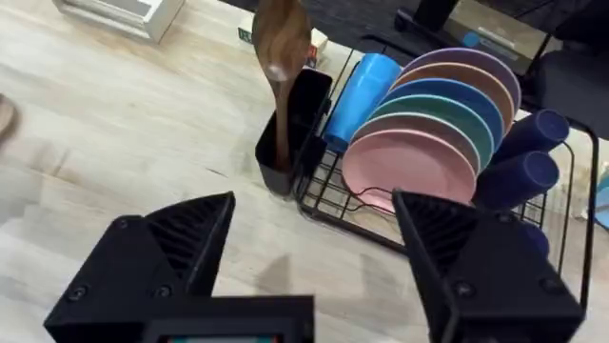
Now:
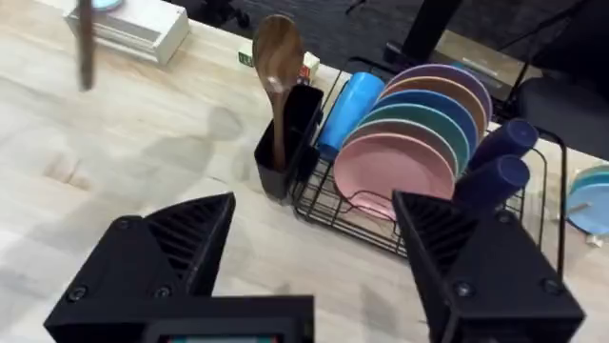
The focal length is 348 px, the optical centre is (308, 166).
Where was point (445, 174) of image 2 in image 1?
[466, 172]
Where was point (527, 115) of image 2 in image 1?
[547, 94]
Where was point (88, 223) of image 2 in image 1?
[78, 219]
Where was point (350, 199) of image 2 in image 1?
[359, 195]
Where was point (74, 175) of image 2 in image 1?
[62, 168]
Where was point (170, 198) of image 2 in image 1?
[166, 192]
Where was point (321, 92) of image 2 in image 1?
[329, 79]
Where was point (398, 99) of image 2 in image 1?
[414, 89]
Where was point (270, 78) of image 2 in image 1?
[273, 65]
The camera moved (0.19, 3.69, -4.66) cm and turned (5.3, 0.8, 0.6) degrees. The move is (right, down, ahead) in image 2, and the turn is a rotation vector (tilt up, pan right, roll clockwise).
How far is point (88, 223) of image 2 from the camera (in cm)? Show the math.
In image 1: (78, 219)
Lens distortion: small
With the camera's turn undone = (78, 219) rotated by (-5.3, -0.8, -0.6) degrees = (67, 256)
Parallax in y = 256 - 223 = 33 px
Pixels from centre = 256 - 166 = 90 px
Depth = (focal length · move down - pixels from centre · move ahead) / parallax = (348 · 3.69 - 90 · (-4.66)) / 33 = (1284.12 - (-419.4)) / 33 = 1703.52 / 33 = 51.6 cm
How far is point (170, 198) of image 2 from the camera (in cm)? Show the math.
In image 1: (166, 192)
Lens distortion: small
With the camera's turn undone = (166, 192) rotated by (-5.3, -0.8, -0.6) degrees = (159, 226)
Parallax in y = 226 - 198 = 28 px
Pixels from centre = 226 - 166 = 60 px
Depth = (focal length · move down - pixels from centre · move ahead) / parallax = (348 · 3.69 - 60 · (-4.66)) / 28 = (1284.12 - (-279.6)) / 28 = 1563.72 / 28 = 55.8 cm
